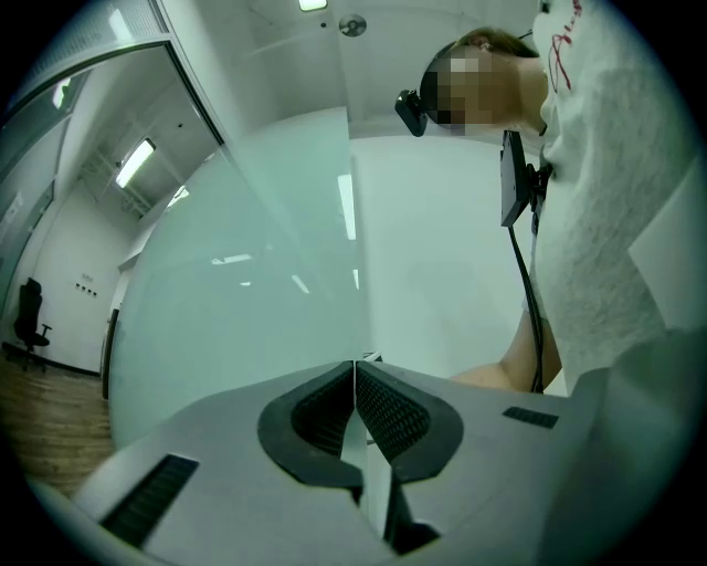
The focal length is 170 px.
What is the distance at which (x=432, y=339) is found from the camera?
17.33 inches

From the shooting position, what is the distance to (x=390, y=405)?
0.074 metres

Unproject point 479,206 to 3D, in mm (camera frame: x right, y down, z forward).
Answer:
(582, -355, 621)

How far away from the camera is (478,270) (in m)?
0.505

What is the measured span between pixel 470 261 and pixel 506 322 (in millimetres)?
243

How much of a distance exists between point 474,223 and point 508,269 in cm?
22.9

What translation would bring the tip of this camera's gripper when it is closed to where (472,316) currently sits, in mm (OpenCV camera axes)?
(361, 51, 340)

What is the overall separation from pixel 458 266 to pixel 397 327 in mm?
306

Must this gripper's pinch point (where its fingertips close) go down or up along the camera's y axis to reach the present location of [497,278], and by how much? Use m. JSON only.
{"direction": "up", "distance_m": 0.072}

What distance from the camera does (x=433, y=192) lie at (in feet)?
2.214

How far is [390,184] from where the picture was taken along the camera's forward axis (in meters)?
0.725

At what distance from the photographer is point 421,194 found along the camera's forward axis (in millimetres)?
678

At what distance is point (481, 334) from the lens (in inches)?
16.80

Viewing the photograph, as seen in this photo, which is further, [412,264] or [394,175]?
[394,175]

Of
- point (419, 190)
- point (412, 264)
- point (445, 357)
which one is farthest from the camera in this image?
point (419, 190)

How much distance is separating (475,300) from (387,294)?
0.963 feet

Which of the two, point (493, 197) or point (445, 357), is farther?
point (493, 197)

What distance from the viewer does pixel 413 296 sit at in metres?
0.496

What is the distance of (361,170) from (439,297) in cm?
75.7

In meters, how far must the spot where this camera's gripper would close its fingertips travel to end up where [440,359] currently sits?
0.421

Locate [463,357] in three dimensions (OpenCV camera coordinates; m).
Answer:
(0.319, 0.217, 0.410)

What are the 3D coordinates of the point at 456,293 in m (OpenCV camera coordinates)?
(0.330, 0.033, 0.484)

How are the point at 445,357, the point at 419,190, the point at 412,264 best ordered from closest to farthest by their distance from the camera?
the point at 445,357 < the point at 412,264 < the point at 419,190

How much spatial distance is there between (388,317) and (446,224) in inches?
17.42

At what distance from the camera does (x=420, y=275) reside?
0.521m

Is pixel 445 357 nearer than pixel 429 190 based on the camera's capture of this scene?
Yes
